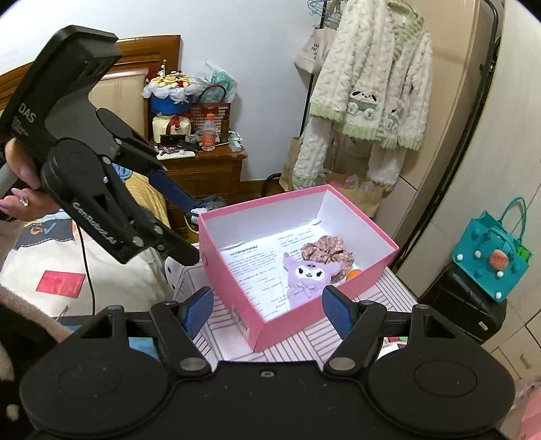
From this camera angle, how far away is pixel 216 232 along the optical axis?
0.43 meters

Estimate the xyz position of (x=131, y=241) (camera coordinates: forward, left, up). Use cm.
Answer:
(12.9, 7.7, -0.3)

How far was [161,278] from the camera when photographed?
2.329 ft

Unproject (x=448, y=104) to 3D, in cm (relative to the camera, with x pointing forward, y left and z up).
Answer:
(81.2, -82.8, 59.6)

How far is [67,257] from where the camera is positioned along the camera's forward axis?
0.64 m

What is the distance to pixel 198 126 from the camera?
1.12 metres

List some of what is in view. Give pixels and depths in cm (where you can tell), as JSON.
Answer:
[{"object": "floral scrunchie", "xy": [326, 252], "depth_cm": 47.4}, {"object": "pink box", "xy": [298, 323], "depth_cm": 34.0}, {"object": "orange ball", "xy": [353, 274]}, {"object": "purple plush", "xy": [309, 274], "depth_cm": 42.0}]

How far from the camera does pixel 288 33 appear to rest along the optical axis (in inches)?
42.44

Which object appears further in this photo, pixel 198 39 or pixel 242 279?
pixel 198 39

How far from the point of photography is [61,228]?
0.71 m

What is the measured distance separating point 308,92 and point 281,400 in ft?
5.39

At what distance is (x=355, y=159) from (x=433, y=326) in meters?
1.50

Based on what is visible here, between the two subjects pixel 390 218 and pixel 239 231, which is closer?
pixel 239 231

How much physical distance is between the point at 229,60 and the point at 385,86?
2.693 feet

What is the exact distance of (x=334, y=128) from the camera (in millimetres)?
947

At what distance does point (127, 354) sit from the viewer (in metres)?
0.06

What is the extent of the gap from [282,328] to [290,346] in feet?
0.22
